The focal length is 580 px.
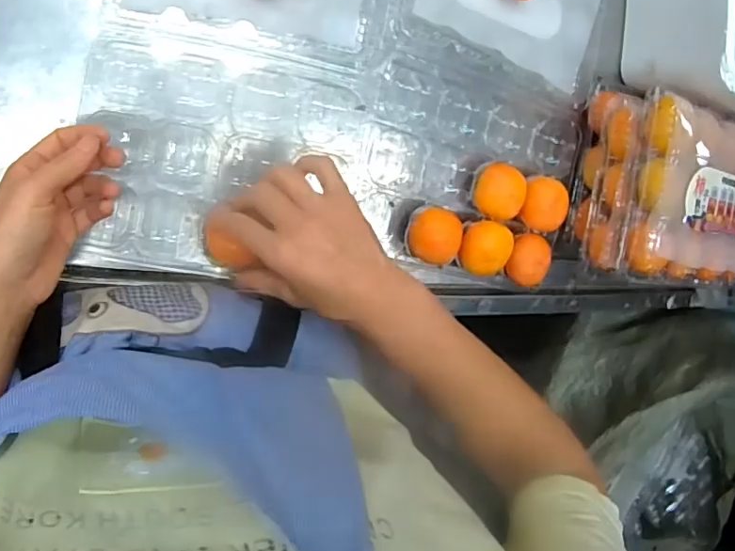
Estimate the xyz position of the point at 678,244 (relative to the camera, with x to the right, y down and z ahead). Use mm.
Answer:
(287, -19, 475)

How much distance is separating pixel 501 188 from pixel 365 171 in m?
0.12

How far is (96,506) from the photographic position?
20.3cm

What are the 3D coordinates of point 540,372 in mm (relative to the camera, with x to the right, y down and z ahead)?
(243, 135, 773)

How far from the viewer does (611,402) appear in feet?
2.31

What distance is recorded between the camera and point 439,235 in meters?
0.50

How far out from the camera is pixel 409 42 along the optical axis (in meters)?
0.47

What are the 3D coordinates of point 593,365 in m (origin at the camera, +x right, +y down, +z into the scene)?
(0.314, 0.125, 0.746)

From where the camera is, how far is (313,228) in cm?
38.5

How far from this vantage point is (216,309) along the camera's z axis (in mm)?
394

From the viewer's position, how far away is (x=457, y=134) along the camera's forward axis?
51.5 cm

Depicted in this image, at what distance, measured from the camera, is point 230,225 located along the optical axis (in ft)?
1.33

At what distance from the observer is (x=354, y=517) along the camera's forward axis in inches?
8.79
